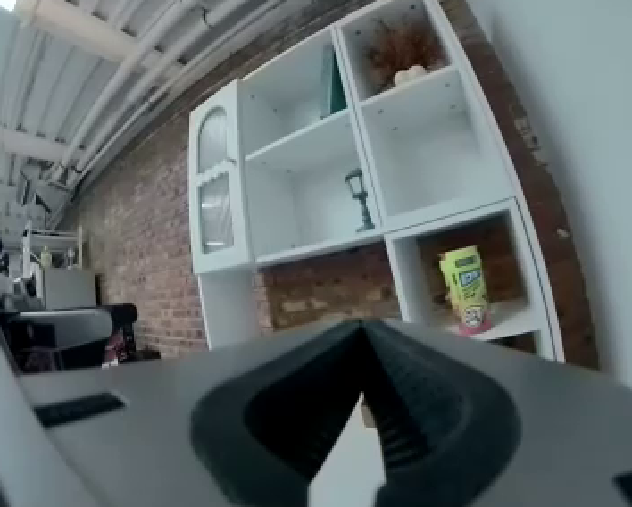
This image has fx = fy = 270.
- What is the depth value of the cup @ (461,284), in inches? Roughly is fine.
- 20 inches
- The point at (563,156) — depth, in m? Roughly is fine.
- 0.49 metres
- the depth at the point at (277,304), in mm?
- 1189 millimetres
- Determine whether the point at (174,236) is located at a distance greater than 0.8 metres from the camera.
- Yes
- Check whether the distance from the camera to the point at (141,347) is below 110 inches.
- Yes
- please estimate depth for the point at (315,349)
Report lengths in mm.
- 88 millimetres
